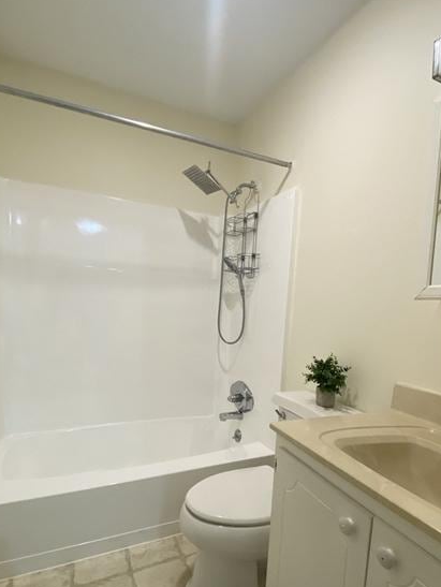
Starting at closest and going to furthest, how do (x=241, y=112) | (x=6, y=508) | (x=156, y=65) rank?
(x=6, y=508), (x=156, y=65), (x=241, y=112)

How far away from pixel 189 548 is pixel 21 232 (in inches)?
82.0

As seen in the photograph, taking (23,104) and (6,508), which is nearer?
(6,508)

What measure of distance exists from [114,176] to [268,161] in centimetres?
107

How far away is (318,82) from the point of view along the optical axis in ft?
6.31

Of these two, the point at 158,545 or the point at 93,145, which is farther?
the point at 93,145

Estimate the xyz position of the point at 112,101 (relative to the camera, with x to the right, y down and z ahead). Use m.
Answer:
(-0.70, -1.22, 2.43)

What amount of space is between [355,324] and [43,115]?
7.29ft

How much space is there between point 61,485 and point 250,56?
240 cm

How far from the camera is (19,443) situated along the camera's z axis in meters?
2.04

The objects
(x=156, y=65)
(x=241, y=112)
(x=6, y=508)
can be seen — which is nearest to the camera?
(x=6, y=508)

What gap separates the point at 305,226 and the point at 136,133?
1382 mm

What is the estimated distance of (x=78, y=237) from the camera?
236 centimetres

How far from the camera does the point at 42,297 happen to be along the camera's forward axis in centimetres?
226

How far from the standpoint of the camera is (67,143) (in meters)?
2.35

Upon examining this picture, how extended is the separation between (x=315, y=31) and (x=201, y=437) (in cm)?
253

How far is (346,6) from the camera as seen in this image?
168cm

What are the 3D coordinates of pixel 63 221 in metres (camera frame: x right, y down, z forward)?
(-1.01, -0.44, 2.32)

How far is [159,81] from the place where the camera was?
7.54ft

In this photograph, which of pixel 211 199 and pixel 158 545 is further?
pixel 211 199

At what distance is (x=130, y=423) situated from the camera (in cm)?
240

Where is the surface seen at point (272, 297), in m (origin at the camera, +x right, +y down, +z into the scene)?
(0.32, 0.04, 2.15)

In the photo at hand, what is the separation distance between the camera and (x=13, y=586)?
4.42 feet
